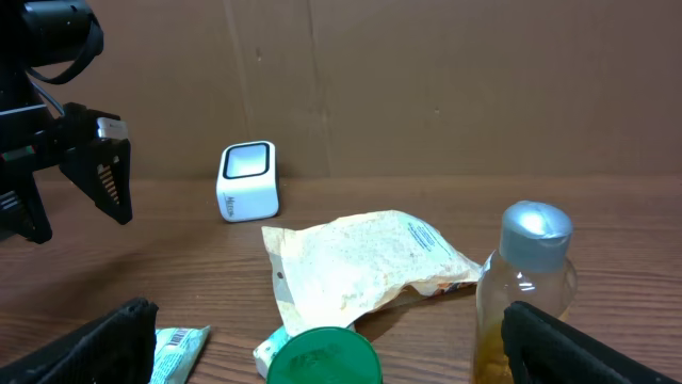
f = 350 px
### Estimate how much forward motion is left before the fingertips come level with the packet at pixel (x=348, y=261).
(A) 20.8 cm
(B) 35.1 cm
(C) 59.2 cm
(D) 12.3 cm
A

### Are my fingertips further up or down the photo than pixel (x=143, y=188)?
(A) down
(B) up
A

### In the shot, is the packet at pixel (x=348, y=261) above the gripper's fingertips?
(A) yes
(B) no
A

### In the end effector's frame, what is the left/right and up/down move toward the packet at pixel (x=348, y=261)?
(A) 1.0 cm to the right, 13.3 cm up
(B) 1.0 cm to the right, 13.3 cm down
B

